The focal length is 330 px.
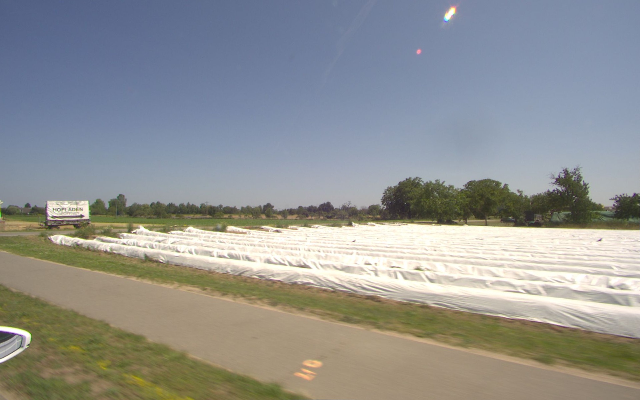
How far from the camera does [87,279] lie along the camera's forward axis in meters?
8.56

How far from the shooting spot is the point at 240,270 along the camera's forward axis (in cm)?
1146

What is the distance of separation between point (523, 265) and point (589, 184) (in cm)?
5469

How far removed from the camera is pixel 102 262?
11464 millimetres

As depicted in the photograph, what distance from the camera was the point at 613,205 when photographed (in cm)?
4988

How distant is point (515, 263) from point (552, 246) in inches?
470

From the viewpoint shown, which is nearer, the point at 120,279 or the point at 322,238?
the point at 120,279

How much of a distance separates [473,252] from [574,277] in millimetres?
6927

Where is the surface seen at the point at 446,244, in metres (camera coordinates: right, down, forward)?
(8.24, 2.44, 21.38)

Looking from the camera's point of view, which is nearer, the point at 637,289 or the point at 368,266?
the point at 637,289

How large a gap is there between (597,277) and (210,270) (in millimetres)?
12437

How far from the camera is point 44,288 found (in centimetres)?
742

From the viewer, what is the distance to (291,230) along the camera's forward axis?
110 ft

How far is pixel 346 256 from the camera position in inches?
556

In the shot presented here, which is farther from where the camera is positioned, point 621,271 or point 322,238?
point 322,238

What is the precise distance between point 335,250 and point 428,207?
160 feet

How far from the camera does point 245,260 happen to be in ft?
45.7

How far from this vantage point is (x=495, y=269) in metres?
11.0

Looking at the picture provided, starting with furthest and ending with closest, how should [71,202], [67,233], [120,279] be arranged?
[71,202]
[67,233]
[120,279]

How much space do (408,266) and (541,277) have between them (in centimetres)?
418

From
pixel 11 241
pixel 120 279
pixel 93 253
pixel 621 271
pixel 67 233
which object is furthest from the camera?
pixel 67 233

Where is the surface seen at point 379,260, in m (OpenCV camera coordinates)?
(2.40, 2.13, 13.38)

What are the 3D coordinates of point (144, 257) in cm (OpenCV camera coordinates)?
(-797, 224, 1480)
